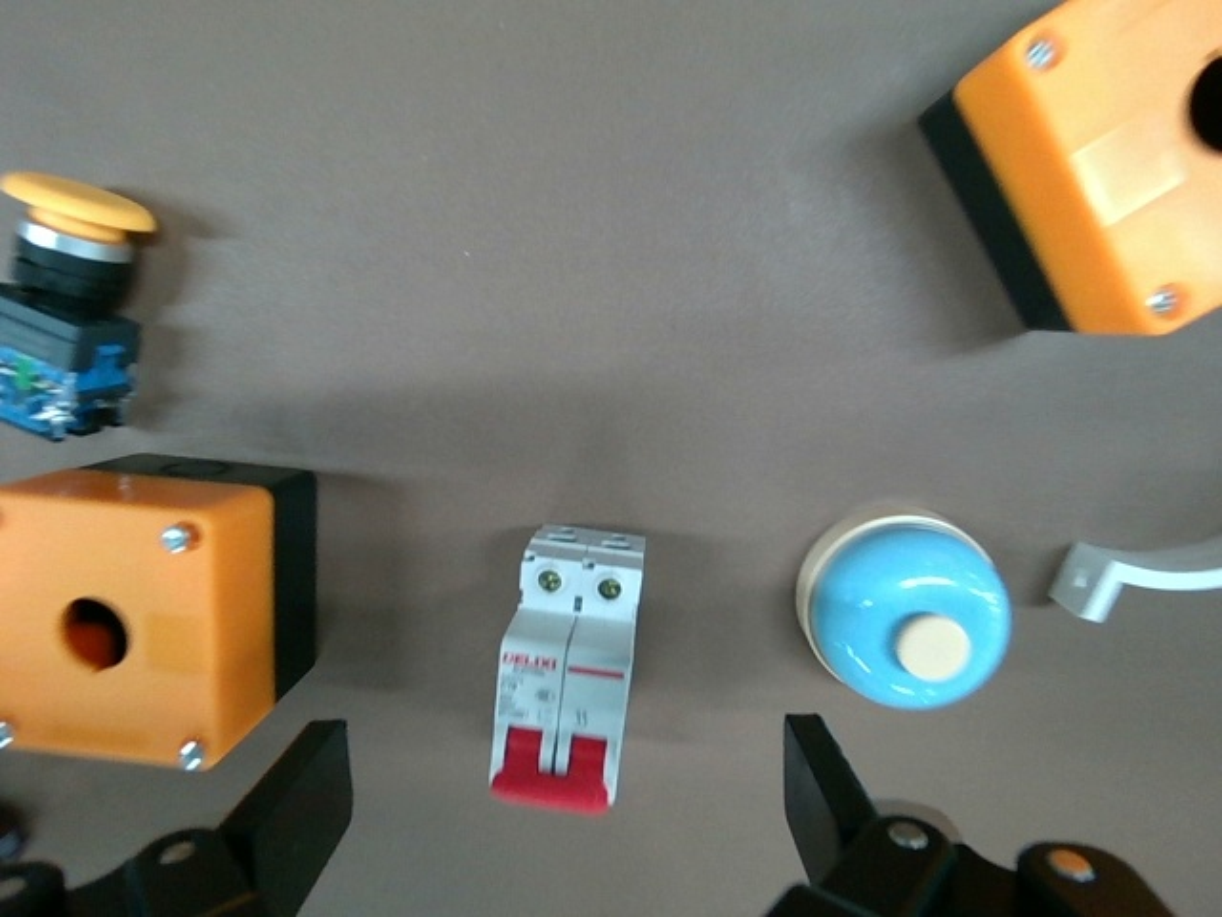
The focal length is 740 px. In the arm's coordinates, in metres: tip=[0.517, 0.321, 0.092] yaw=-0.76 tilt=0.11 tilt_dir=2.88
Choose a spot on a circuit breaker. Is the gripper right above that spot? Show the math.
Circuit breaker: at (568, 665)
Going straight down, the gripper lands at: (585, 664)
Gap right in the picture ≈ -0.005 m
Gap up in the picture ≈ -0.001 m
Picture right, in the arm's axes = (cos(yaw), sin(yaw)) = (cos(-0.76), sin(-0.76)) = (0.725, -0.689)
Picture up, in the arm's axes = (-sin(yaw), cos(yaw)) = (0.689, 0.725)
Move = gap right * picture right + gap up * picture up = -0.005 * (0.725, -0.689) + (-0.001) * (0.689, 0.725) = (-0.004, 0.003) m
Target = tip + move = (0.517, 0.321) + (-0.004, 0.003) = (0.513, 0.324) m
Distance to move = sqrt((-0.004)^2 + 0.003^2) = 0.005 m
Lined up (within 0.02 m)? 0.005 < 0.02, so yes
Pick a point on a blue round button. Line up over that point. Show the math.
Blue round button: at (902, 616)
Going straight down, the gripper lands at: (585, 664)
Gap right in the picture ≈ 0.090 m
Gap up in the picture ≈ 0.004 m
Picture right, in the arm's axes = (cos(yaw), sin(yaw)) = (cos(-0.76), sin(-0.76)) = (0.725, -0.689)
Picture up, in the arm's axes = (-sin(yaw), cos(yaw)) = (0.689, 0.725)
Move = gap right * picture right + gap up * picture up = 0.090 * (0.725, -0.689) + 0.004 * (0.689, 0.725) = (0.068, -0.059) m
Target = tip + move = (0.517, 0.321) + (0.068, -0.059) = (0.585, 0.262) m
Distance to move = sqrt(0.068^2 + (-0.059)^2) = 0.090 m
Lined up before moving (within 0.02 m)? 0.090 >= 0.02, so no
